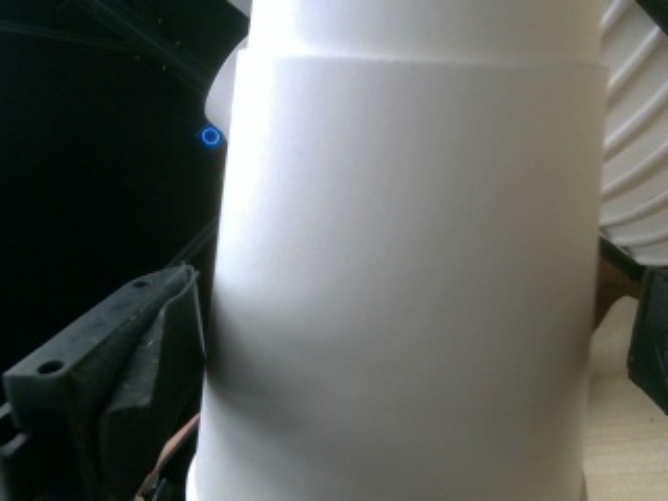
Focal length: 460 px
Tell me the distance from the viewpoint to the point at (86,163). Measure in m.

Around 1.385 m.

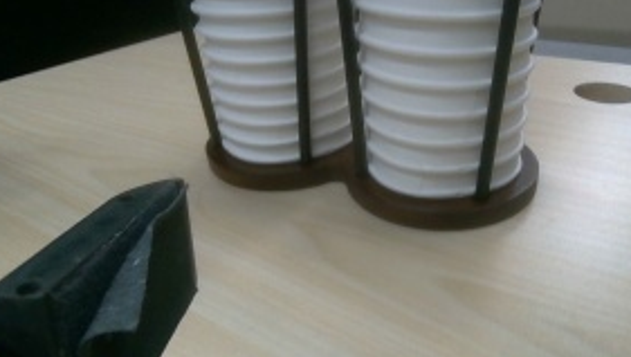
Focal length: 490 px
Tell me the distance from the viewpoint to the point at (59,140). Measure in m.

Around 0.382 m.

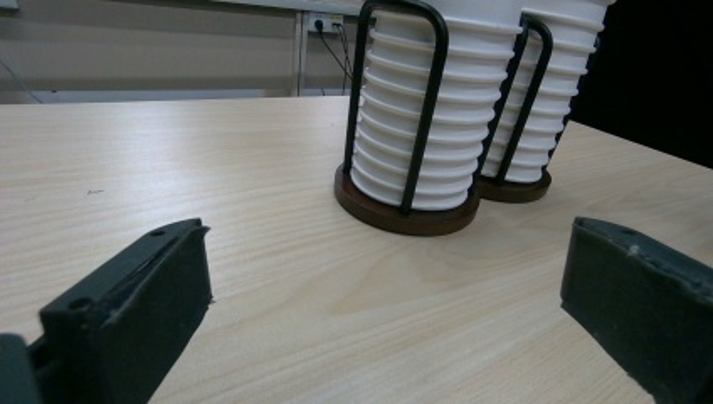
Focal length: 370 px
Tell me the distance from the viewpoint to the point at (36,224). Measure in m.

Around 0.194 m.

